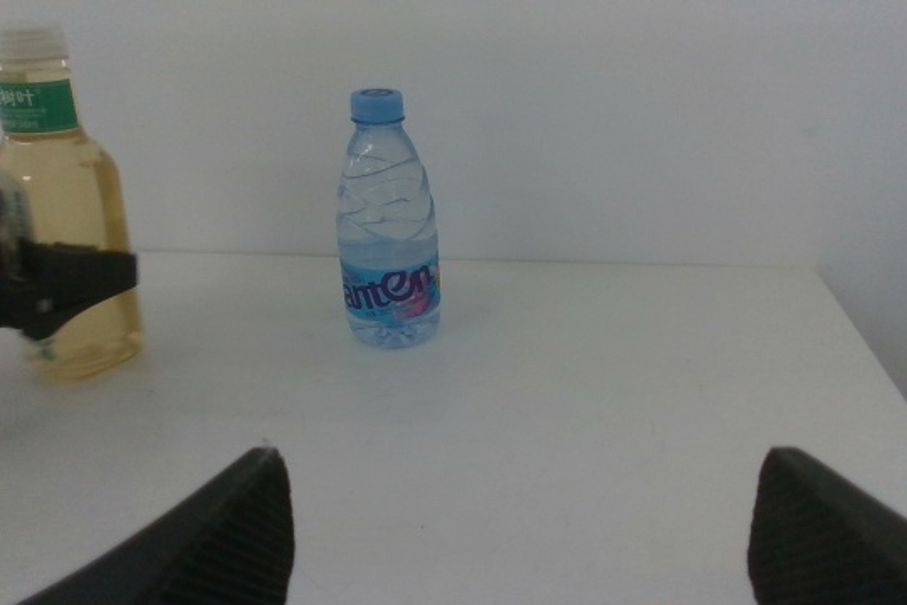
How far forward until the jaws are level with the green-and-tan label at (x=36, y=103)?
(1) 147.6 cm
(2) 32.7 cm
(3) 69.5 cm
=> (2)
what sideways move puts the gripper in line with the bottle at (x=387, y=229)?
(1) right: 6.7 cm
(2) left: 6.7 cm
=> (2)
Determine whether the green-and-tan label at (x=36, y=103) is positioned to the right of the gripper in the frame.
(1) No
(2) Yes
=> (1)
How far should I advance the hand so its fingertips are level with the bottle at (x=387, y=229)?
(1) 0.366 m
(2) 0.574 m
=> (1)
